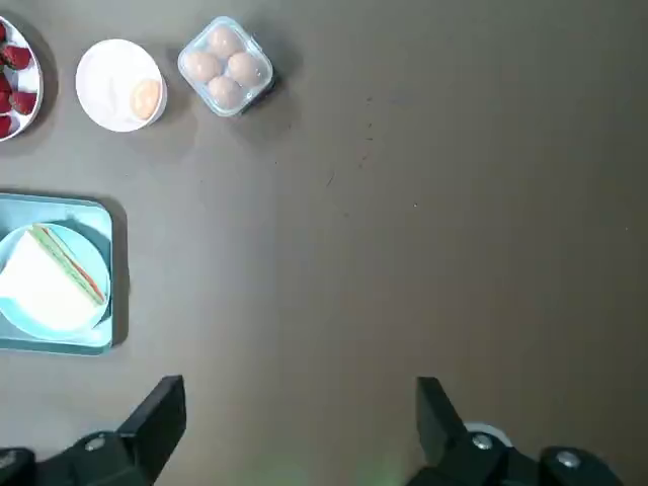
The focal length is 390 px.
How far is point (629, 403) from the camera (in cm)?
63.2
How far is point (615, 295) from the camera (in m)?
0.604
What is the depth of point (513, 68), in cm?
55.3
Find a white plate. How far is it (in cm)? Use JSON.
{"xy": [113, 65], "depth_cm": 54.7}
